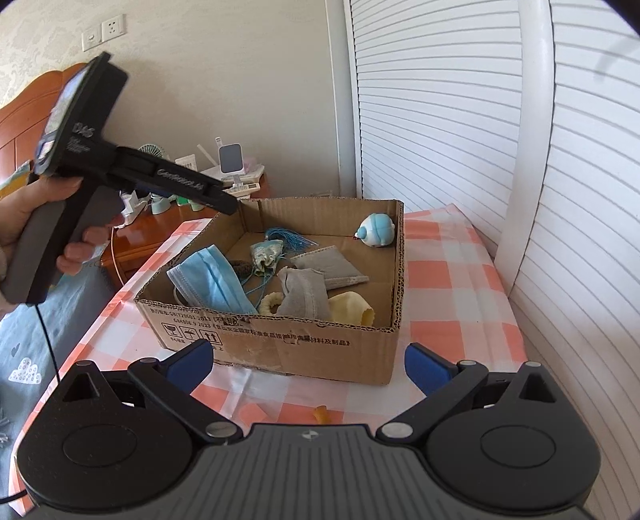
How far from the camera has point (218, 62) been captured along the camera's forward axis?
75.9 centimetres

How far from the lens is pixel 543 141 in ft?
0.766

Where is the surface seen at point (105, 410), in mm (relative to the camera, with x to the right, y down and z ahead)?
(-49, 32, 53)

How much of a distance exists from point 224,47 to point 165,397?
1.047m

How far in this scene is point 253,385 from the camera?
10.61 inches

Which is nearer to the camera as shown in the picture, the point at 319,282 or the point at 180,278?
the point at 180,278

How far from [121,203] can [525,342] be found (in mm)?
503

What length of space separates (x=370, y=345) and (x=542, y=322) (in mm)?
272

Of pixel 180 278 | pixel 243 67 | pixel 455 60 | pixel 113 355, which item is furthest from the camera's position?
pixel 243 67

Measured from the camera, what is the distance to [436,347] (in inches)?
10.75

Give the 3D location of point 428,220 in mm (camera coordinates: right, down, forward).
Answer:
(201, -91, 468)

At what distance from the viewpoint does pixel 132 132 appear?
2.676ft

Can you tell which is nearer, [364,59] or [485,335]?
[485,335]

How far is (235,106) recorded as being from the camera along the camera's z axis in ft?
2.836

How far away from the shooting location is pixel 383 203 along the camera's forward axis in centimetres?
40.2

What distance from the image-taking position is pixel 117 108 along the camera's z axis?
0.747 m

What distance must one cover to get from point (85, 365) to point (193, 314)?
0.176 meters

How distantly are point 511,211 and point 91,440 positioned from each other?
0.437 m

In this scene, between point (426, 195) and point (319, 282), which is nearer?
point (319, 282)

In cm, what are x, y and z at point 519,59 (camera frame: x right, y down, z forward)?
(27.7, -28.3, 23.8)

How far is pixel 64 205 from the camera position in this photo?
0.516ft

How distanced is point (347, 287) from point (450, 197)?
34.5 centimetres

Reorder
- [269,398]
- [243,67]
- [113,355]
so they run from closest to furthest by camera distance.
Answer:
[269,398] → [113,355] → [243,67]
